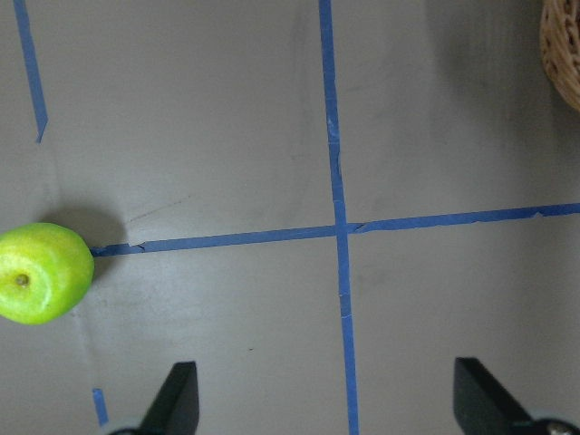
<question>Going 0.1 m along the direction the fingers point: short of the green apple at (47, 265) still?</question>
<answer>Yes</answer>
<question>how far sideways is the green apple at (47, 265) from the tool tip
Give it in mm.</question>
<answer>It's 197 mm left.</answer>
